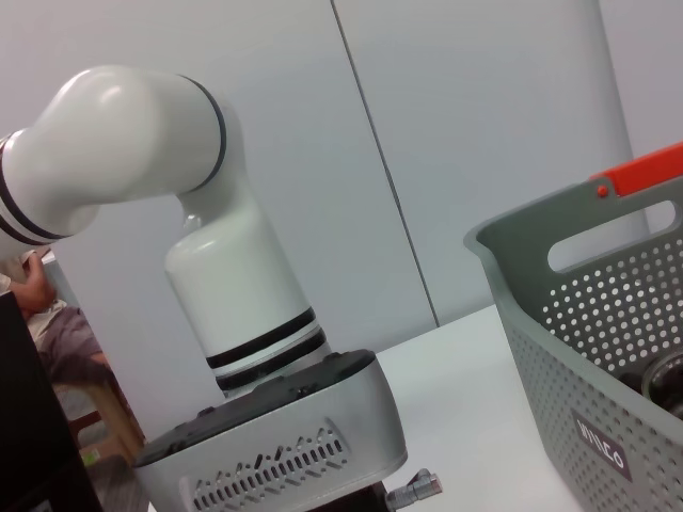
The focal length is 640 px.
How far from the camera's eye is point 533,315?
0.523m

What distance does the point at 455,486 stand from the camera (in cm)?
52.2

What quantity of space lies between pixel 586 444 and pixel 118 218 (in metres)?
0.548

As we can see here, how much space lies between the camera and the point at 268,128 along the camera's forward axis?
727 mm

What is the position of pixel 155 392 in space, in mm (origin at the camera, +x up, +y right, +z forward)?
(-161, -235, 792)

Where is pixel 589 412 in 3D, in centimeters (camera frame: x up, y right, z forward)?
(-8.4, 13.2, 35.8)

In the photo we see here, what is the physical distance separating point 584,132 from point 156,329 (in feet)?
1.853

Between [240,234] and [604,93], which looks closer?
[240,234]

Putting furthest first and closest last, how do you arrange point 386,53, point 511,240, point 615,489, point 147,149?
1. point 386,53
2. point 511,240
3. point 615,489
4. point 147,149

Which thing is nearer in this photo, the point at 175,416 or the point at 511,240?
the point at 511,240

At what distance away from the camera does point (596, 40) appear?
0.755 meters

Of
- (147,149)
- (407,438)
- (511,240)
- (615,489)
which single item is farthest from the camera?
(407,438)

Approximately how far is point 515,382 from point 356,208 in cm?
27.3

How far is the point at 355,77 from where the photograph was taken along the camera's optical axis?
2.380ft

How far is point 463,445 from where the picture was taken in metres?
0.570

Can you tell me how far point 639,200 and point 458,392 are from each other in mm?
254

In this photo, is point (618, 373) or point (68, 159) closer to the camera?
point (68, 159)

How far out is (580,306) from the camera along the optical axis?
53.3 cm

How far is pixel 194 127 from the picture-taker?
315mm

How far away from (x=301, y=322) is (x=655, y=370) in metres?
0.250

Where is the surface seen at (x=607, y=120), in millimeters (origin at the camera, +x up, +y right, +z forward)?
(169, 313, 786)

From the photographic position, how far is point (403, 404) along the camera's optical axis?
2.191ft

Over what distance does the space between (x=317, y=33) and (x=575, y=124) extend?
0.326 m
